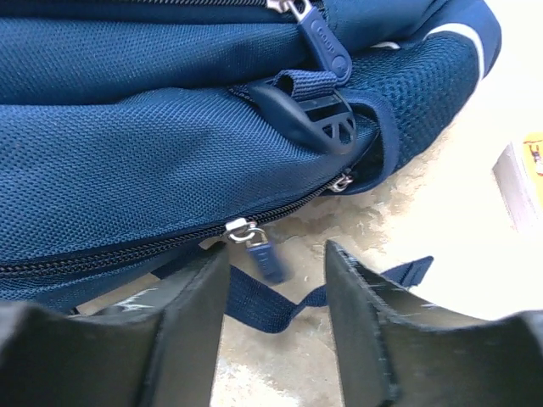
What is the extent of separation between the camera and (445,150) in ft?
0.780

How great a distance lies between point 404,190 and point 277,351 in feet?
0.449

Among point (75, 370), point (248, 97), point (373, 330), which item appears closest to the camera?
point (75, 370)

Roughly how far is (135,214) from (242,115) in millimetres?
54

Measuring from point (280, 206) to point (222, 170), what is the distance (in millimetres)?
40

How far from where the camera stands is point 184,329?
79 millimetres

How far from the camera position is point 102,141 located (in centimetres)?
10.4

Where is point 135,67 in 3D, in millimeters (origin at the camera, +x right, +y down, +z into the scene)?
(-49, -49, 113)

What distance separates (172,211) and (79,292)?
0.149 ft

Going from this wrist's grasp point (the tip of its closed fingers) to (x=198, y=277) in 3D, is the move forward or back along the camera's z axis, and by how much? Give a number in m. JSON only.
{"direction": "back", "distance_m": 0.050}

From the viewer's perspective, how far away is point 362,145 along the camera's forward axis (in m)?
0.159

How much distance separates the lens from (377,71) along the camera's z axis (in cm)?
16.6

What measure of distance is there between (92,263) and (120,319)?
58 mm

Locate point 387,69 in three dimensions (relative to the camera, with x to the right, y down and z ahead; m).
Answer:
(0.054, -0.069, 0.166)

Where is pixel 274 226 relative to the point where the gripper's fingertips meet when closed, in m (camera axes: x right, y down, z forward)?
(-0.001, -0.005, 0.094)

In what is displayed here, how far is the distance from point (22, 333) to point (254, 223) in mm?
116

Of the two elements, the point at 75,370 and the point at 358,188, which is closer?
the point at 75,370

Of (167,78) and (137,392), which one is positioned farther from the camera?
(167,78)

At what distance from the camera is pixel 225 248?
5.34 inches

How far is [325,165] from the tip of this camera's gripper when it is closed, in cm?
4.3

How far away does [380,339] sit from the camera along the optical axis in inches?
2.62

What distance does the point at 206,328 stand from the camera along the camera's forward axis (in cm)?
10.2

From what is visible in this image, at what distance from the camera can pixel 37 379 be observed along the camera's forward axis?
37 millimetres

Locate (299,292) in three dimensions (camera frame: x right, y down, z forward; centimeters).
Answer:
(1.4, 5.5, 21.9)

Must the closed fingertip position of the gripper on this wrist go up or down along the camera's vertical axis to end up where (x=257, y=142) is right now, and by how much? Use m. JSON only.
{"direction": "up", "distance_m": 0.043}

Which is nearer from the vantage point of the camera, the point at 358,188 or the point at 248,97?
the point at 248,97

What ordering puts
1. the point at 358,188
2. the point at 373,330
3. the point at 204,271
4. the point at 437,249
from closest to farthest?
the point at 373,330
the point at 204,271
the point at 358,188
the point at 437,249
